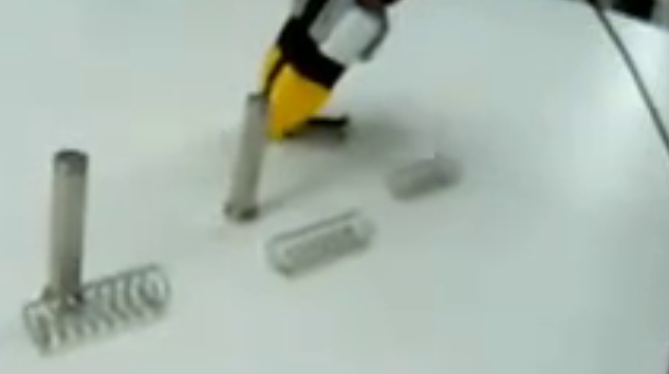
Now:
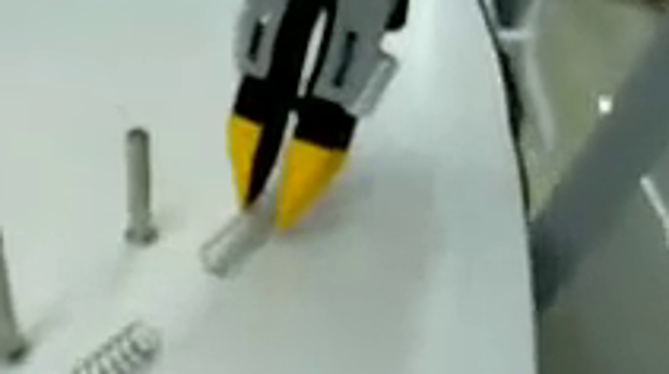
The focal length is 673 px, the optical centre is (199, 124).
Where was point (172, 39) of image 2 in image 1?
[403, 52]
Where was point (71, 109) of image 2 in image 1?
hidden
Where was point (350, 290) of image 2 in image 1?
[520, 271]
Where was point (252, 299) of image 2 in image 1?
[437, 255]
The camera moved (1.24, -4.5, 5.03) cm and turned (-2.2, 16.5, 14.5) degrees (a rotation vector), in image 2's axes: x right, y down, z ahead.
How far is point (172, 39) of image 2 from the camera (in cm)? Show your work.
In image 1: (403, 52)
Lens distortion: too large to triangulate
Depth ≈ 67.0 cm
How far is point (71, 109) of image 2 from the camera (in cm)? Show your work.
In image 1: hidden, so can't triangulate
Depth ≈ 49.9 cm
